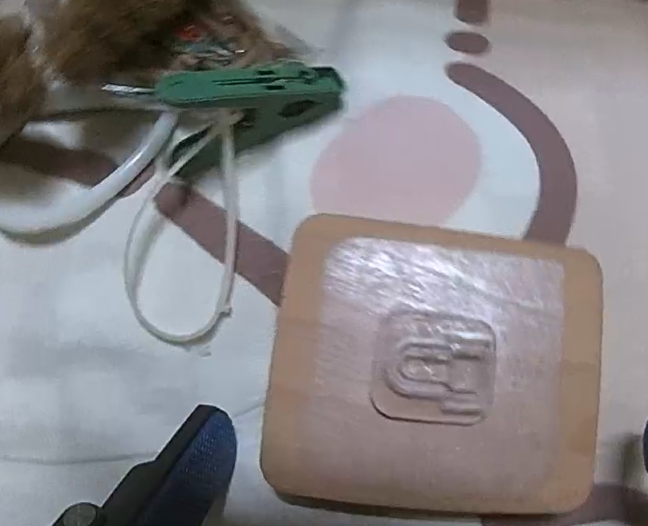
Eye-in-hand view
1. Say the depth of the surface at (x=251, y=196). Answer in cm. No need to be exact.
13 centimetres.
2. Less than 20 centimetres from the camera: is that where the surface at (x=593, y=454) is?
Yes.
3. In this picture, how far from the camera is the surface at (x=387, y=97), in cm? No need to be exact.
14 centimetres.
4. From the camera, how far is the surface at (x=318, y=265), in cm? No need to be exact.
11 centimetres.
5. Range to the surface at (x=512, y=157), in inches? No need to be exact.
5 inches.
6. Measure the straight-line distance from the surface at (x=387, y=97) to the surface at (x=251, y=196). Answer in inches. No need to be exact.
2 inches.
